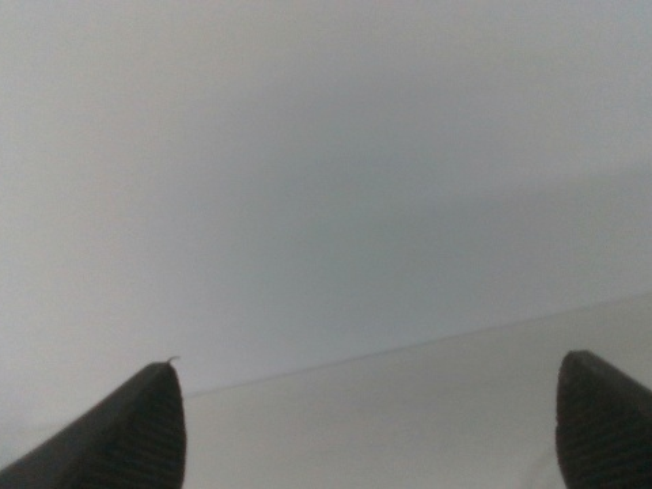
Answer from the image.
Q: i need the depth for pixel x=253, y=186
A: Roughly 58.4 centimetres.
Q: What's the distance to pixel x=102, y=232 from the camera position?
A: Roughly 57.7 centimetres.
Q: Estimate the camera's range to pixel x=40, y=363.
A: Roughly 62.2 centimetres.
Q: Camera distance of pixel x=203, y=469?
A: Roughly 58.0 centimetres.
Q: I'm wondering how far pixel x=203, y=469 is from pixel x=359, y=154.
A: Roughly 33.0 centimetres.
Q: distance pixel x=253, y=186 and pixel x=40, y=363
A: Roughly 27.6 centimetres.
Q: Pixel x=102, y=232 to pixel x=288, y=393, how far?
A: Roughly 24.8 centimetres.
